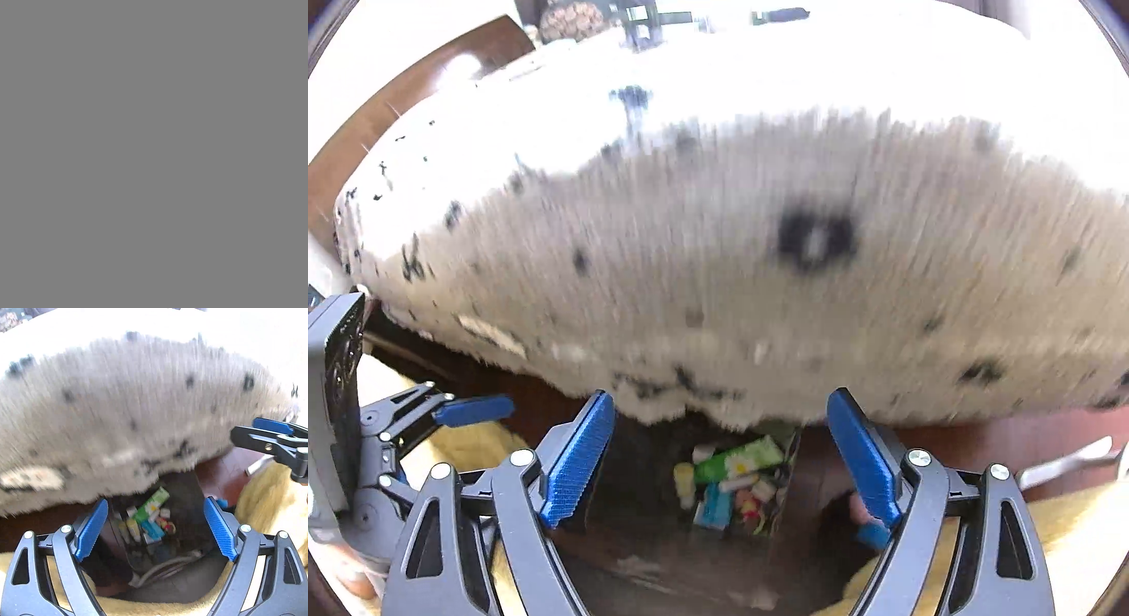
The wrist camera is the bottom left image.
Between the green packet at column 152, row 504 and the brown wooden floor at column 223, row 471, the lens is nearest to the green packet.
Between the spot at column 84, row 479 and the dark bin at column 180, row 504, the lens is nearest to the spot at column 84, row 479.
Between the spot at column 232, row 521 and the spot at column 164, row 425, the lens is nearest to the spot at column 232, row 521.
